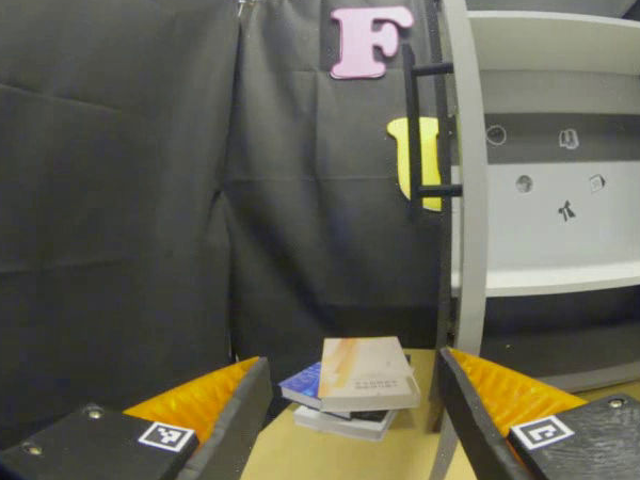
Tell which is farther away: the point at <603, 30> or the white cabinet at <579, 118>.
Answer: The white cabinet at <579, 118>, I'd say.
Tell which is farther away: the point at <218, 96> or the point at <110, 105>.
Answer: The point at <218, 96>, I'd say.
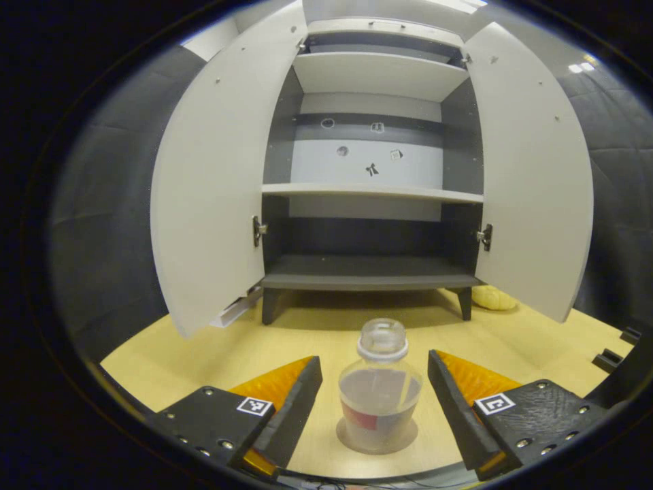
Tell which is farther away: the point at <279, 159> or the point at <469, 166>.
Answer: The point at <279, 159>, I'd say.
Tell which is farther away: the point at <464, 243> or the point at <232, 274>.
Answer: The point at <464, 243>, I'd say.
